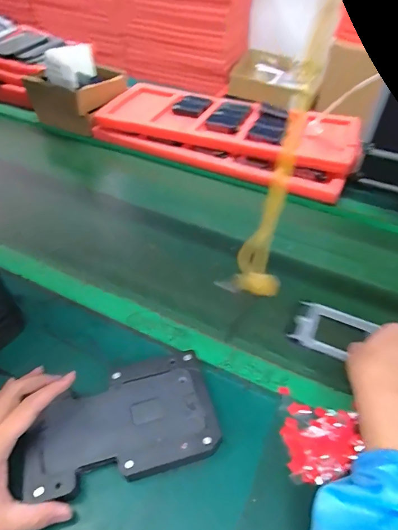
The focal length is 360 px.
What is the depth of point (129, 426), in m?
0.373
